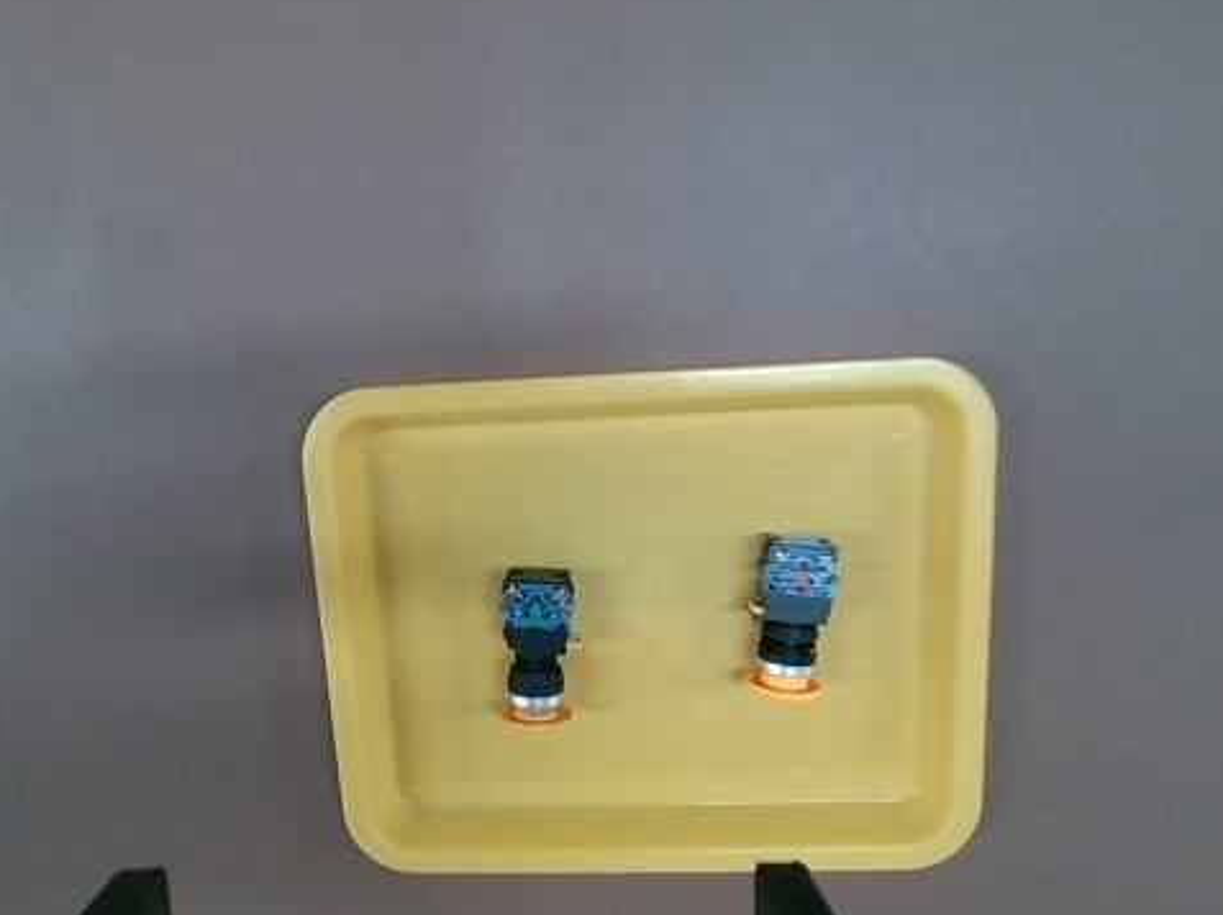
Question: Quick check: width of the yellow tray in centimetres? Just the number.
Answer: 33.2

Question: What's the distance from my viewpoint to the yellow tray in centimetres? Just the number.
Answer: 50.8

